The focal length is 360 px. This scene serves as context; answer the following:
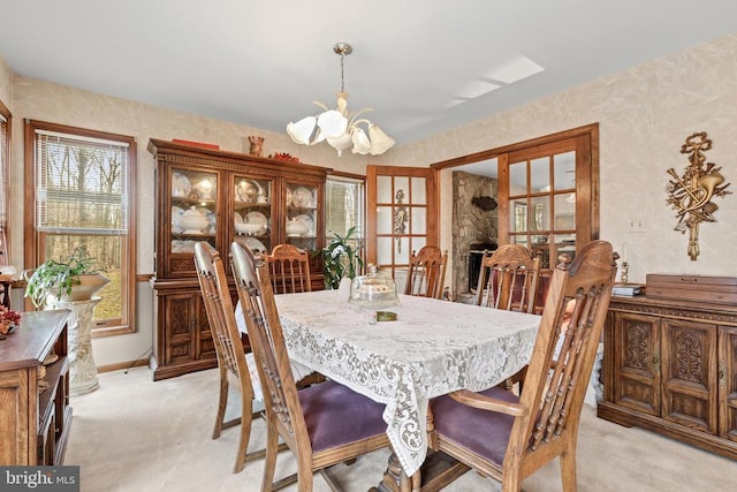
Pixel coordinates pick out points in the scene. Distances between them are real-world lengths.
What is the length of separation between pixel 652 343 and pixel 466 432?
1647 mm

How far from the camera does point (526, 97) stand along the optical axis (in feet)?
10.4

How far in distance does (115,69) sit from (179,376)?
8.07 feet

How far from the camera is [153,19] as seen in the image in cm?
207

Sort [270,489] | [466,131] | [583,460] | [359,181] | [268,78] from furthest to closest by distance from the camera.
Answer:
[359,181] → [466,131] → [268,78] → [583,460] → [270,489]

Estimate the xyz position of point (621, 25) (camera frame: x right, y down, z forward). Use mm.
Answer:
(1526, -1328, 2158)

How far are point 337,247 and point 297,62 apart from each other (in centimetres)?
196

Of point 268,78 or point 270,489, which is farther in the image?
point 268,78

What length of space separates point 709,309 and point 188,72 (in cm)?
367

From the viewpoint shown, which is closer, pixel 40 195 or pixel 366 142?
pixel 366 142

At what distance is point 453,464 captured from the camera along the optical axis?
1586 millimetres

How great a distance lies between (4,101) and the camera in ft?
8.37

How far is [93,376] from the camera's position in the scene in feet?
8.93

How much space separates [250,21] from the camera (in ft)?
6.87

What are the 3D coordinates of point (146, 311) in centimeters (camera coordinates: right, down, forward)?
(-205, 61, 331)

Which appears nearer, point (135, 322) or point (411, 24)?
point (411, 24)

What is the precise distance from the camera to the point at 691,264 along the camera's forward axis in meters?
2.38

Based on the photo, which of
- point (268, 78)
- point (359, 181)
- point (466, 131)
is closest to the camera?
point (268, 78)

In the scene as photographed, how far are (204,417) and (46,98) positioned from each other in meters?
2.80

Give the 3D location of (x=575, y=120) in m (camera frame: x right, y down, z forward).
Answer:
(1.73, -1.05, 2.98)

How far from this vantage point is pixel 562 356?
3.43 feet

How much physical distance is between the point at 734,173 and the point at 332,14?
104 inches

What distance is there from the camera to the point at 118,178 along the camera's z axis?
319 cm
